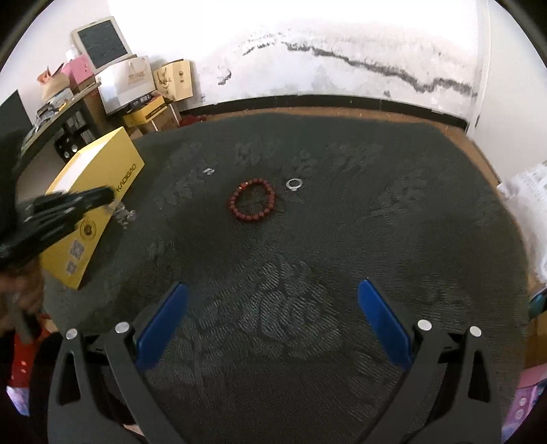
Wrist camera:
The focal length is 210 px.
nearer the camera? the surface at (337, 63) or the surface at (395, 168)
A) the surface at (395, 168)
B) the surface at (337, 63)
A
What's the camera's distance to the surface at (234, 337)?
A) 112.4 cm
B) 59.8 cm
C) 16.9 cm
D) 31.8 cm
C
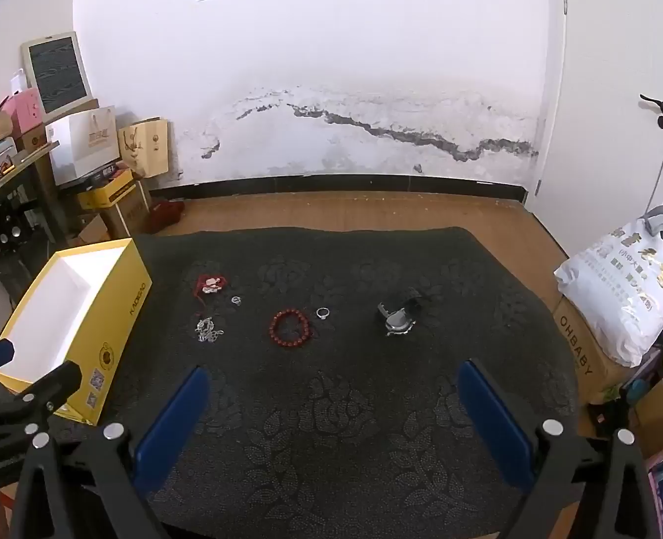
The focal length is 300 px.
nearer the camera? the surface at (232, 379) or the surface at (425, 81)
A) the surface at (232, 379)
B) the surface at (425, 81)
A
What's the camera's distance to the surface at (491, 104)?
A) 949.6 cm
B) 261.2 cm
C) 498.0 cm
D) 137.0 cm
D
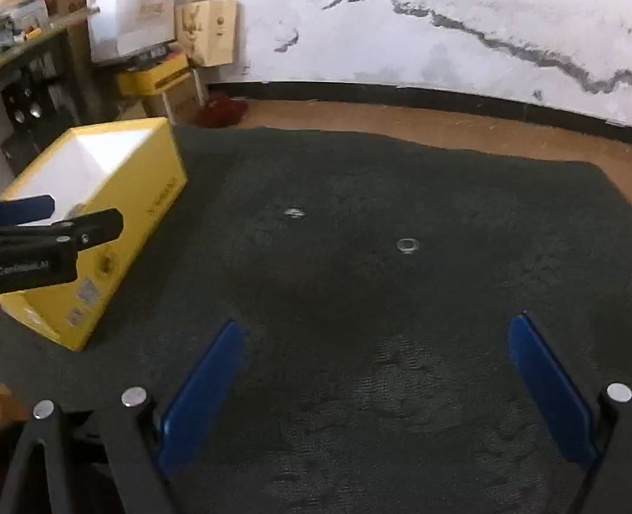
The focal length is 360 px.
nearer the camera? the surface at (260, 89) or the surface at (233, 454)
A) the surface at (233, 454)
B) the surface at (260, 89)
A
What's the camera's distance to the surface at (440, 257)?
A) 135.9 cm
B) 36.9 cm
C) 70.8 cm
B
